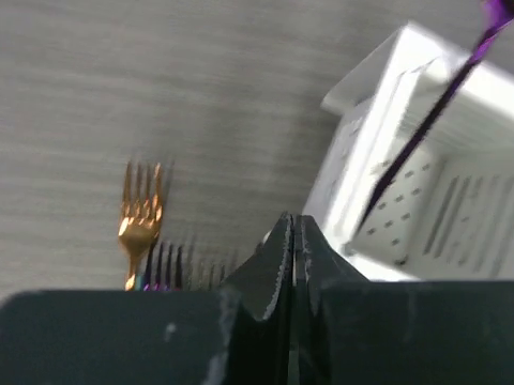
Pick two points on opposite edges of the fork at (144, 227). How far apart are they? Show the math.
True size ≈ 2.4 cm
Opposite edges: (120, 224), (159, 229)
Size in the image = √((159 - 120)² + (229 - 224)²) = 39 px
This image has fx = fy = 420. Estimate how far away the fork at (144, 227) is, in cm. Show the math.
Distance = focal length · true size / size in the image = 420 · 2.4 / 39 = 25.8 cm
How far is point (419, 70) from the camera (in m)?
0.158
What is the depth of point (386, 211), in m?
0.265
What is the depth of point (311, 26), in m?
0.286
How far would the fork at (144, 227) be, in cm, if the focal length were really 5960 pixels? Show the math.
Distance = focal length · true size / size in the image = 5960 · 2.4 / 39 = 366.8 cm
